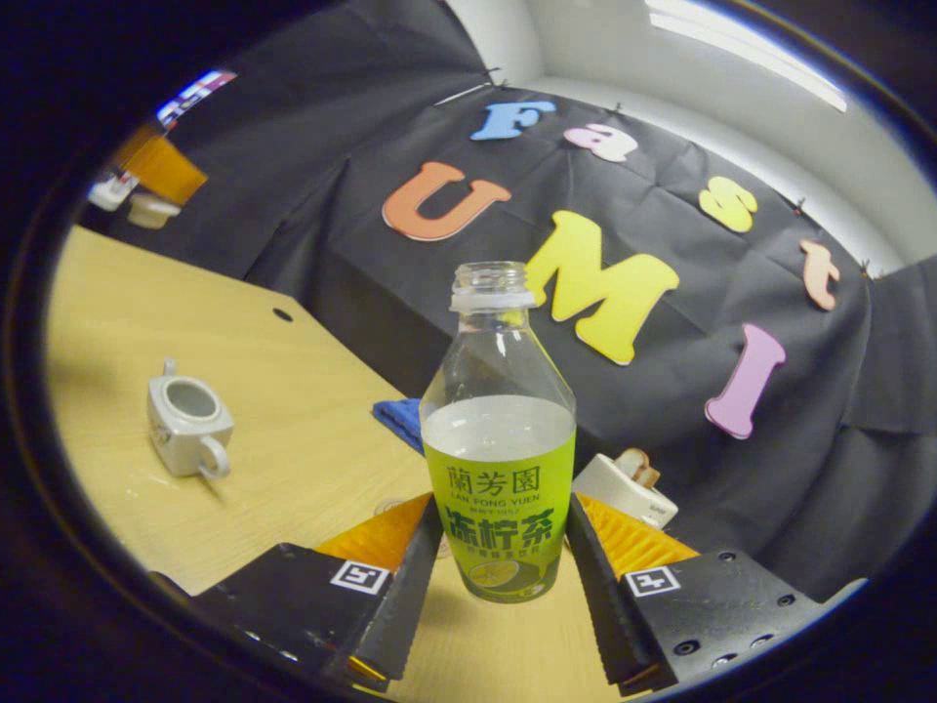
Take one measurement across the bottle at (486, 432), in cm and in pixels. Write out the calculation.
Physical span ≈ 5.3 cm
Edges: (422, 432), (574, 432)
Apparent span = 574 - 422 = 152 px
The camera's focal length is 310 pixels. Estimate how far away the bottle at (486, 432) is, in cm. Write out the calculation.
Depth = focal length × physical span / apparent span = 310 × 5.3 / 152 = 10.8 cm
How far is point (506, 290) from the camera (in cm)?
10.3
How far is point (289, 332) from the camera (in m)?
0.562
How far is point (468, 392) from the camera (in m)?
0.102
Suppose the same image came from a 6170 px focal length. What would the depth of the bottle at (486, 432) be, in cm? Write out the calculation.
Depth = focal length × physical span / apparent span = 6170 × 5.3 / 152 = 215.1 cm
